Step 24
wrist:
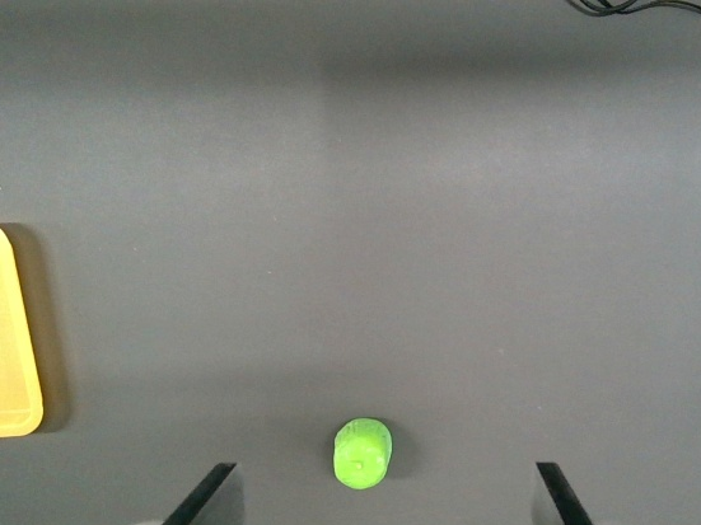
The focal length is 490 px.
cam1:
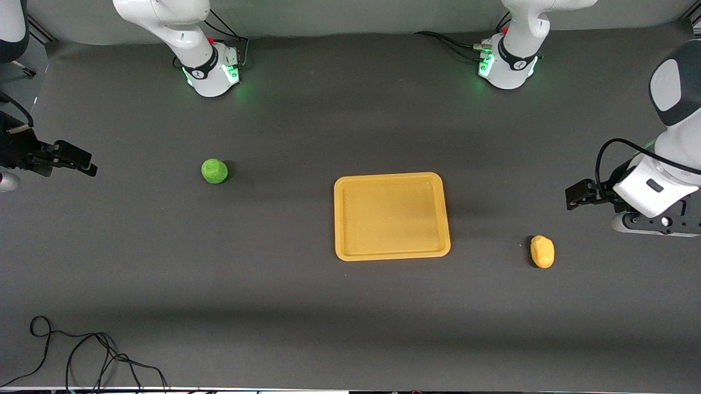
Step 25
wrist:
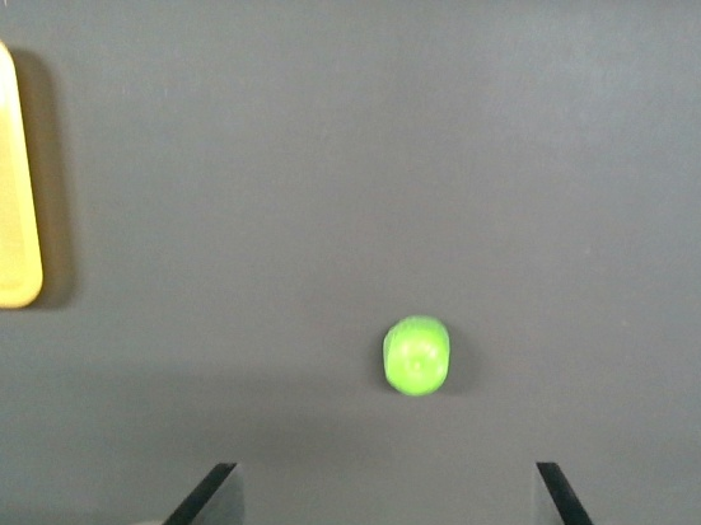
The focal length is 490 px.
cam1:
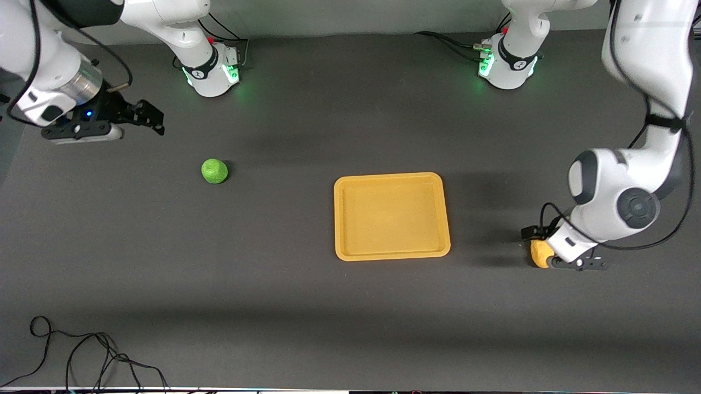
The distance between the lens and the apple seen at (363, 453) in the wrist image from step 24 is 56.2 cm.
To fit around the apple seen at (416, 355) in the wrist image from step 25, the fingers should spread 6.5 cm.
